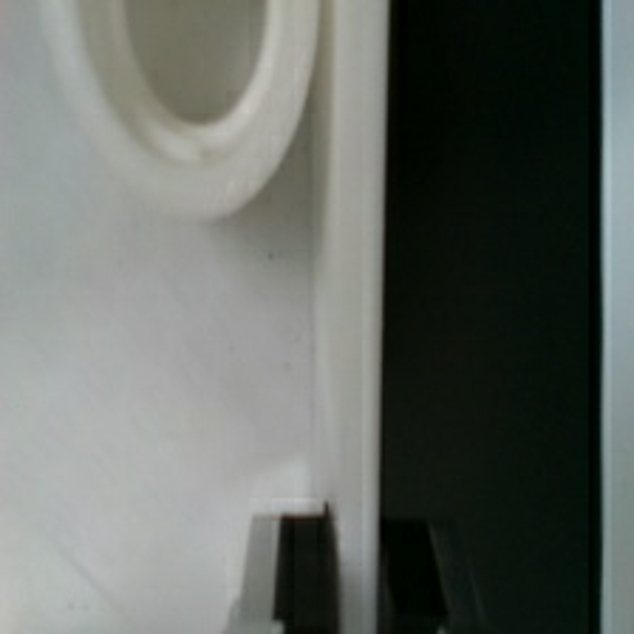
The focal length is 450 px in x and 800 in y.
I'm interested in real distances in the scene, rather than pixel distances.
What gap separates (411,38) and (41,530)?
0.10 metres

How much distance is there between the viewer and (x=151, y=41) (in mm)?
92

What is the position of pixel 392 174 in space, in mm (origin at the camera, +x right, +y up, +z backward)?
(15, 16, -94)

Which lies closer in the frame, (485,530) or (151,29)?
(151,29)

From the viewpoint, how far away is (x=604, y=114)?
99 millimetres

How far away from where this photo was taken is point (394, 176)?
0.09 m

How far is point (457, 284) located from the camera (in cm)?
10.0

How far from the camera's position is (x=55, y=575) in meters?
0.11

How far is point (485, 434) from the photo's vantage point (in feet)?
0.35

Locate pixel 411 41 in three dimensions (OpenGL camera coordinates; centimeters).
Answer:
(1.8, 3.1, -9.0)

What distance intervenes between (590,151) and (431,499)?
0.188 ft

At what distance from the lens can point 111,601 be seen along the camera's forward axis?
11.0 cm

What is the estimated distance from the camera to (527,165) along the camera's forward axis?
0.323 feet

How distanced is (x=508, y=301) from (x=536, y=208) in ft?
0.04

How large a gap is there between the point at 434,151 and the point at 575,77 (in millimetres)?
33

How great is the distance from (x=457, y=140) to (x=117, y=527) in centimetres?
9.3

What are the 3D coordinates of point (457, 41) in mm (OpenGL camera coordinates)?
(28, 31, -92)

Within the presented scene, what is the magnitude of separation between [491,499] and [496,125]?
0.167 feet

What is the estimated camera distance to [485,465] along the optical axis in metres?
0.11
